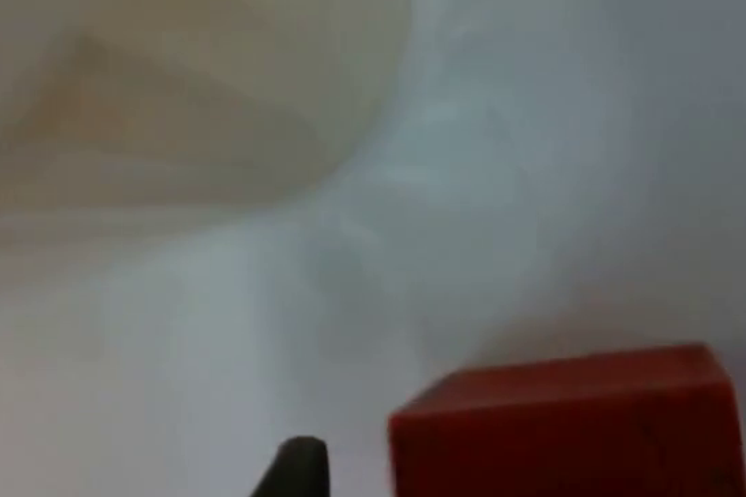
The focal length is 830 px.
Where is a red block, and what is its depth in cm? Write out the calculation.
Location: (594, 466)
Endpoints: (396, 496), (742, 458)
Size in pixels = √((742 - 396)² + (496 - 458)²) = 348 px
Physical size ≈ 5.1 cm
Distance = focal length × physical size / size in pixels = 830 × 5.1 / 348 = 12.2 cm
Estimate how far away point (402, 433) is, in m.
0.132
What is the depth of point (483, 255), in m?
0.178
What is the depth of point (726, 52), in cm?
16.4
